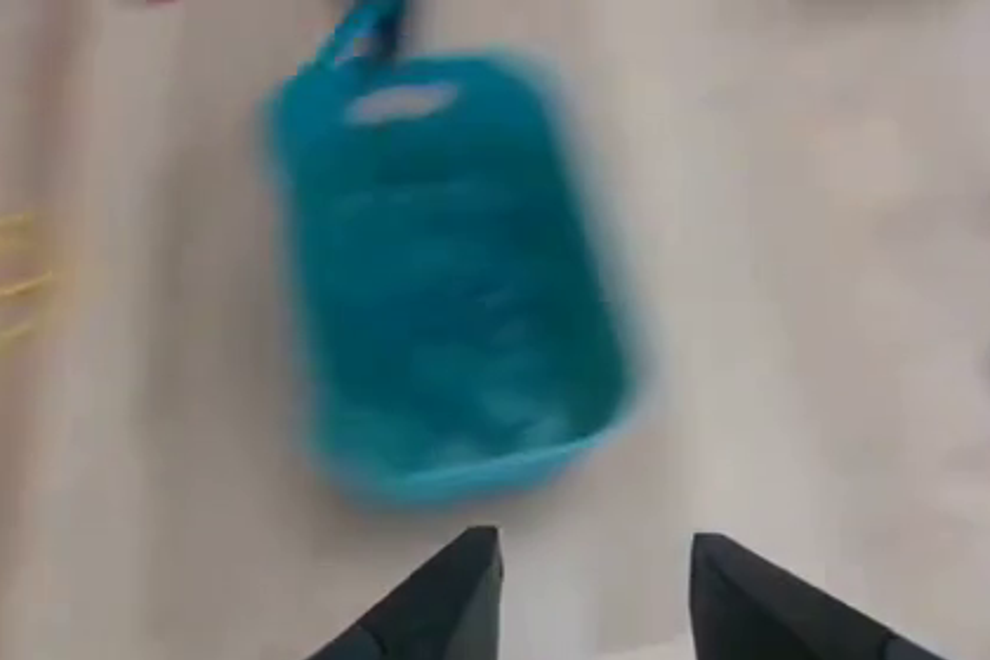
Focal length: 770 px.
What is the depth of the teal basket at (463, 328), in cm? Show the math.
True size ~ 10.5 cm
Edges: (293, 270), (588, 223)
Apparent size = sqrt((588 - 293)**2 + (270 - 223)**2) = 299 px
Depth = focal length * true size / apparent size = 770 * 10.5 / 299 = 27.0 cm
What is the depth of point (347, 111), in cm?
27.6
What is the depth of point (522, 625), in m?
0.26
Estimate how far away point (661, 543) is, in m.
0.28
